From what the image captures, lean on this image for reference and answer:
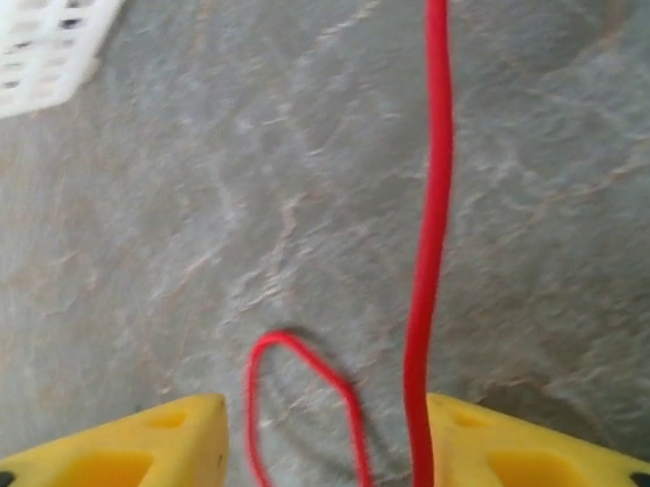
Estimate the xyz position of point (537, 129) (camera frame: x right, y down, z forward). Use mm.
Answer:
(33, -18, 82)

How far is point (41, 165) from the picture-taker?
26.3 cm

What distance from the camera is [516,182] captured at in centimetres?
8.5

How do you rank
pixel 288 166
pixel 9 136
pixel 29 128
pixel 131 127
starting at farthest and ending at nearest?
1. pixel 9 136
2. pixel 29 128
3. pixel 131 127
4. pixel 288 166

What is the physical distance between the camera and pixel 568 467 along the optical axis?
0.069 m

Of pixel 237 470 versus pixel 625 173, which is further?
pixel 237 470

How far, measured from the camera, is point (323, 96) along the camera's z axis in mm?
114

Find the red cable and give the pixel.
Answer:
(430, 240)

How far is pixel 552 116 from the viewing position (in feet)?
0.261

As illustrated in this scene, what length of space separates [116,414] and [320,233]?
6.29 inches

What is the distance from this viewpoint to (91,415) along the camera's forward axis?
0.830 feet

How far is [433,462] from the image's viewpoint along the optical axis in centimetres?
8.1

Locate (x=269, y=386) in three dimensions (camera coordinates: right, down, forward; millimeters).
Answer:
(-15, 39, 142)

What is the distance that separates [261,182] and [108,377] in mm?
144

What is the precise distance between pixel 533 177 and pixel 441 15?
0.108 feet

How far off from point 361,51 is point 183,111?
7.3 centimetres

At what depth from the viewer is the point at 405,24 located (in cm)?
9.6

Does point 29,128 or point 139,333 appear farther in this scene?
point 29,128
